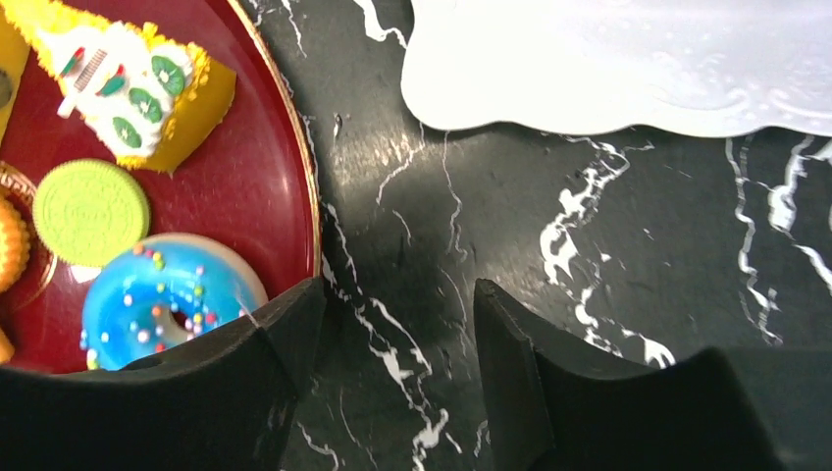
Which way is the red plate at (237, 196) from the fingertips, left or right, and how far?
=> 6.7 cm left
How deep is the red plate relative to the fingertips, in the gripper's pointing direction?
=> 4.8 cm
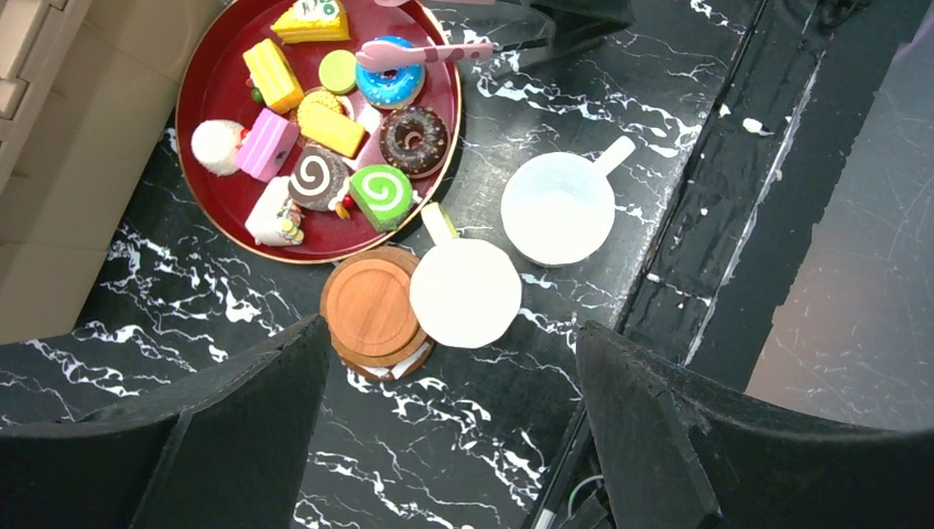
Which way is the white mug at (558, 198) from the fingertips, left or right, and how far?
=> 8.2 cm right
How deep is the white mug at (558, 198) relative to the fingertips, in the gripper's pointing direction?
=> 20.3 cm
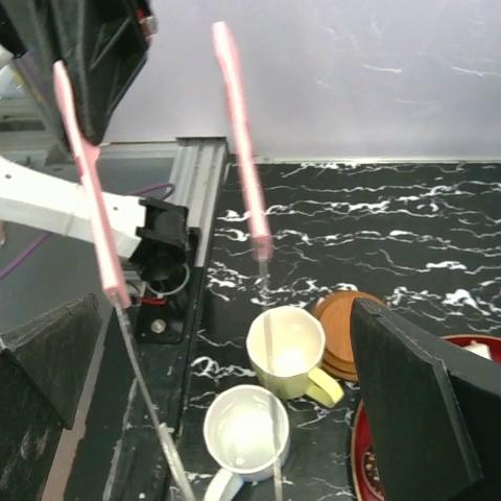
Which way is the white mug at (238, 423) from the fingertips, left or right, and how far?
=> 0.3 cm right
How deep is the pale yellow mug at (290, 375) relative to the fingertips, in the gripper's pointing direction?
=> 12.0 cm
